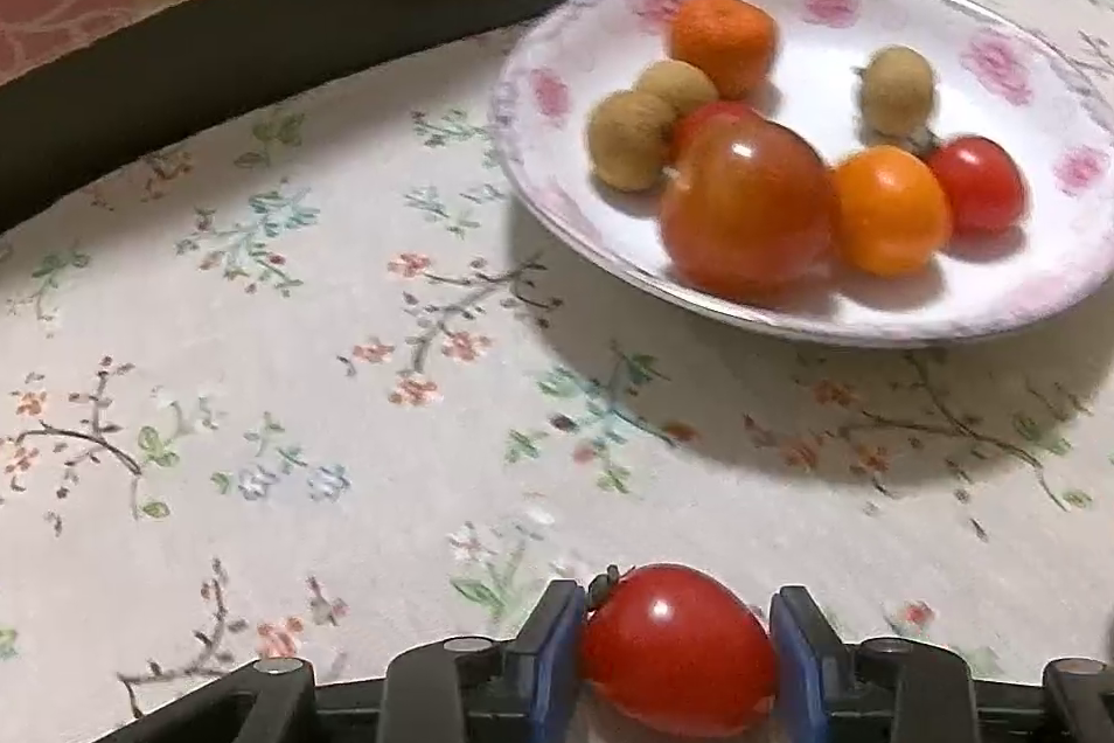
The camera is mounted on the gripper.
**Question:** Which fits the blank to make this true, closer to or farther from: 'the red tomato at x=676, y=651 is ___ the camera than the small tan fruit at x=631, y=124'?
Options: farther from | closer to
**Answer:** closer to

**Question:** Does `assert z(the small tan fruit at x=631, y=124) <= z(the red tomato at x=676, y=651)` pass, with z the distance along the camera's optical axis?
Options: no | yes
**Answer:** no

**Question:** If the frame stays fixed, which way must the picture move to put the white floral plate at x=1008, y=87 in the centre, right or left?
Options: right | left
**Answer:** left

